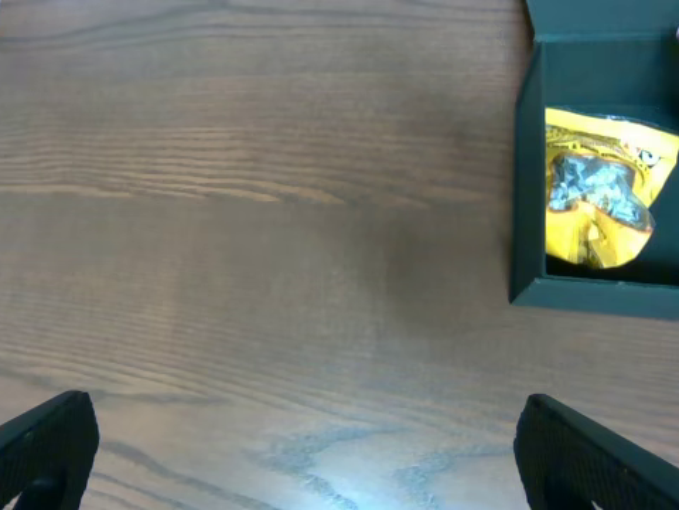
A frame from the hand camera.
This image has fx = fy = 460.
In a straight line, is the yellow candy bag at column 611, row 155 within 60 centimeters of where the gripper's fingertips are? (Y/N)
Y.
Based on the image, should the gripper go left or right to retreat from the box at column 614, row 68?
Left.
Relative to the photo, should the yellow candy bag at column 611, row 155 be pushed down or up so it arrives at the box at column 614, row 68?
Up.
